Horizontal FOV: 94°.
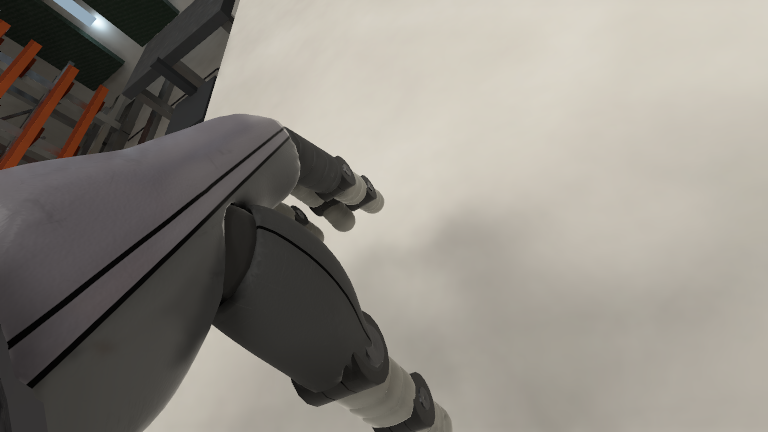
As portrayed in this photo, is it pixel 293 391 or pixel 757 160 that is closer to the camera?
pixel 757 160

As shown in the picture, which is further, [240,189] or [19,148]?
[19,148]

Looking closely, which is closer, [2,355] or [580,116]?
[2,355]

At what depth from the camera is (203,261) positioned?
6.0 centimetres

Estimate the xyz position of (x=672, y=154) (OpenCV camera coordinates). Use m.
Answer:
(0.208, -0.044, 0.261)

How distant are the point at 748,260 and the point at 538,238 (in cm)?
11.8

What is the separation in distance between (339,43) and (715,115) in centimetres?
52.6

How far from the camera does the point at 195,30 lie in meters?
1.930

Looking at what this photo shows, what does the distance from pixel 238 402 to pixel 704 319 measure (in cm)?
39.6

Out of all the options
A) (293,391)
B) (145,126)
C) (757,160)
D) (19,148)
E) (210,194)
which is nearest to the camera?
(210,194)

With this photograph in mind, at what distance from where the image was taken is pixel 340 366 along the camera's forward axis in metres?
0.089

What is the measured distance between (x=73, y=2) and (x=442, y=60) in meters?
5.865

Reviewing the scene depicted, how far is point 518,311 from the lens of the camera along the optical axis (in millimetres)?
268

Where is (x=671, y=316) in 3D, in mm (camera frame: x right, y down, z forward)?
(175, 61, 220)

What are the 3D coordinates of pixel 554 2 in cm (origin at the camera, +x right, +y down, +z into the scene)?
(18.5, -23.2, 39.2)

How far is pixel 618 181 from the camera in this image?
10.71 inches

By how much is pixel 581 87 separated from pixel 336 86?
0.352 metres

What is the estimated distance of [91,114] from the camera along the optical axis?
12.609 feet

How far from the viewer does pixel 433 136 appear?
0.397 meters

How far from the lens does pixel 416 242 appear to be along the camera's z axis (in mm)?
345

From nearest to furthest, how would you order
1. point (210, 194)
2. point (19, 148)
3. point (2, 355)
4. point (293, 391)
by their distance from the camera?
1. point (2, 355)
2. point (210, 194)
3. point (293, 391)
4. point (19, 148)

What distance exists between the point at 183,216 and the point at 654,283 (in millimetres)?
272

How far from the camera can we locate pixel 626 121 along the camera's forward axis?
0.290m
